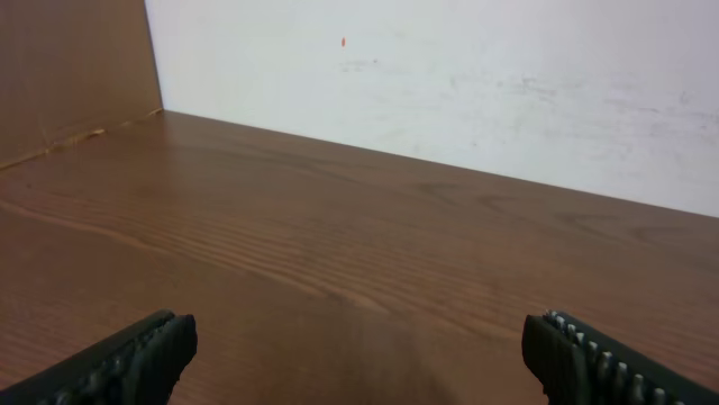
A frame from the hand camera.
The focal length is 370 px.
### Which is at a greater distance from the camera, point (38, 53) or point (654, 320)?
point (38, 53)

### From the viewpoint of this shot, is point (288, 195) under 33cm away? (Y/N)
N

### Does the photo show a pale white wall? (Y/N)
Y

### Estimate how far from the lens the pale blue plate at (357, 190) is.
no pale blue plate in this image

